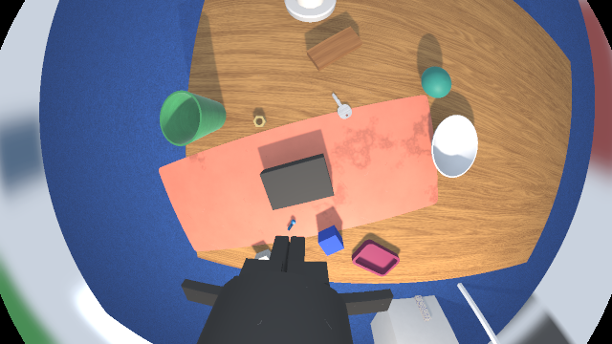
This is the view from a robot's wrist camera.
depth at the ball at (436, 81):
0.261 m
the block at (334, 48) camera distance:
0.283 m
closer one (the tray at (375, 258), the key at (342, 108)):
the key
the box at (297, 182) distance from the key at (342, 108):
0.146 m
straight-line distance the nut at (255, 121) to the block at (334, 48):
0.180 m
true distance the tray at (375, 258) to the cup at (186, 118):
0.473 m
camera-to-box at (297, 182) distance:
0.341 m
